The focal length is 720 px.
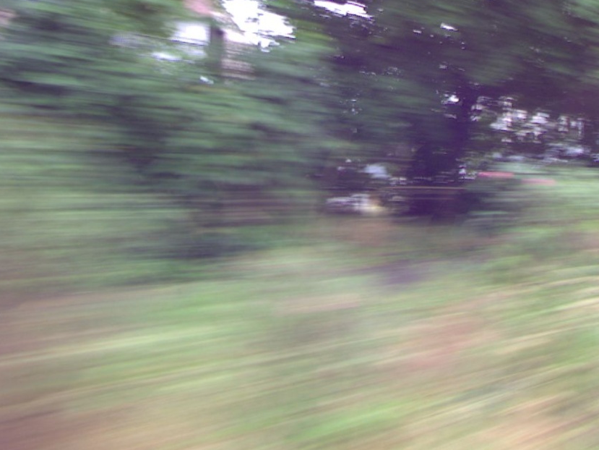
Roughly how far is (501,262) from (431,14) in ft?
10.9

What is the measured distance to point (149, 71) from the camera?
272 inches

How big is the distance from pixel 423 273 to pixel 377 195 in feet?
19.9

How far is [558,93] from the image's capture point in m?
12.8

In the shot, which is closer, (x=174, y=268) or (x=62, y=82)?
(x=62, y=82)

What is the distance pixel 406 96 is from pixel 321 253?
2.01 m

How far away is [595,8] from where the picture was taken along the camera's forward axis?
7.07m

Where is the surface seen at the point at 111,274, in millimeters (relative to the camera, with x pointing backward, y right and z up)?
(-6455, -1660, -414)

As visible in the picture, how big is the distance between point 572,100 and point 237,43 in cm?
799

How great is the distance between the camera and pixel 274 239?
22.9 feet

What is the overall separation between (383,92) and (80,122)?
170 inches

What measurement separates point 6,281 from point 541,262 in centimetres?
431

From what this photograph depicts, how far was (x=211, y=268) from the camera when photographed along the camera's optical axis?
22.7 feet

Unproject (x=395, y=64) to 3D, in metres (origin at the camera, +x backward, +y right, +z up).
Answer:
(-9.37, 1.28, 2.05)

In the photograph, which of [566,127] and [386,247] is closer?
[386,247]

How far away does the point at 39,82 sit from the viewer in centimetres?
627

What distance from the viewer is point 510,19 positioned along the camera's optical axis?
26.0 ft

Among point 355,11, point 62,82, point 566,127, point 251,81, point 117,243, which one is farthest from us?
point 566,127

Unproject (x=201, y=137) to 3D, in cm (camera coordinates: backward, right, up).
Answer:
(-668, -91, 79)

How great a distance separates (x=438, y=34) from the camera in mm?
7702

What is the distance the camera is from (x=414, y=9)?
7728 millimetres

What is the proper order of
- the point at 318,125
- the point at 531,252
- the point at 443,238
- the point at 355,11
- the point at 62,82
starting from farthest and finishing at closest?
the point at 355,11 > the point at 443,238 > the point at 318,125 > the point at 62,82 > the point at 531,252

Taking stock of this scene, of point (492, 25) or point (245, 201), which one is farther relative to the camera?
point (492, 25)
